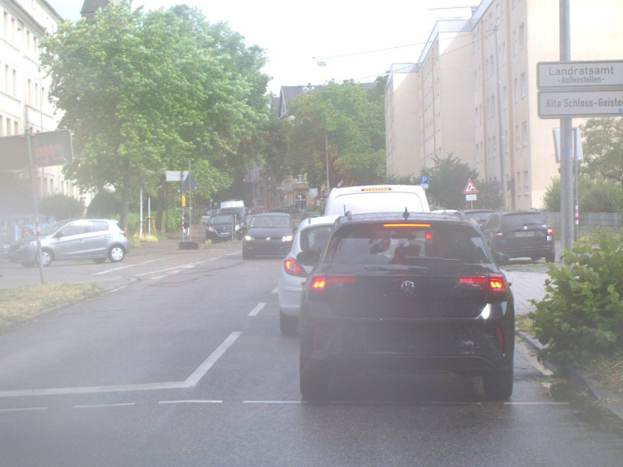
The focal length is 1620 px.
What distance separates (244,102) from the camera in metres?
72.6

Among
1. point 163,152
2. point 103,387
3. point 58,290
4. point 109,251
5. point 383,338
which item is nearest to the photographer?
point 383,338

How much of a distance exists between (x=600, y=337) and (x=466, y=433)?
2.71m

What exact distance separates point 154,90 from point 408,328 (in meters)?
58.1

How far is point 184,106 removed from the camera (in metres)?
70.2

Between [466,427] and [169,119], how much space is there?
58164 millimetres

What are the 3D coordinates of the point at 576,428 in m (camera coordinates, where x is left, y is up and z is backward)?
(-2.06, -1.50, -12.55)

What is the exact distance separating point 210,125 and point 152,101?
333 cm

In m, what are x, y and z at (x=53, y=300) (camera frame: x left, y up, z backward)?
(4.48, -1.16, -28.32)

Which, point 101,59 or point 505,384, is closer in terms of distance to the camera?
point 505,384

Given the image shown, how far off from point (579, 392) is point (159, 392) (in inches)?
154

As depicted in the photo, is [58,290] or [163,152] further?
[163,152]

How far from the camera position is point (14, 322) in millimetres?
23359

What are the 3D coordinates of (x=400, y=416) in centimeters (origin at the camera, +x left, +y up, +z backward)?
(-69, -142, -1267)

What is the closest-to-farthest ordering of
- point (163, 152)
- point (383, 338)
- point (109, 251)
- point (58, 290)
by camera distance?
point (383, 338) < point (58, 290) < point (109, 251) < point (163, 152)

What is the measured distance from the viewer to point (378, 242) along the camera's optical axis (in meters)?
12.9

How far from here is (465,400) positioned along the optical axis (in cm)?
1291

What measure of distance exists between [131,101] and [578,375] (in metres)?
56.3

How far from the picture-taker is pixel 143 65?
69.7m

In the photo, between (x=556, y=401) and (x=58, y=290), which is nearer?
(x=556, y=401)

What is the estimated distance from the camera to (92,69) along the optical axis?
71.3 metres

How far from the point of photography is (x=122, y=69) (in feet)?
229

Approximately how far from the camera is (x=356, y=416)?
12680mm
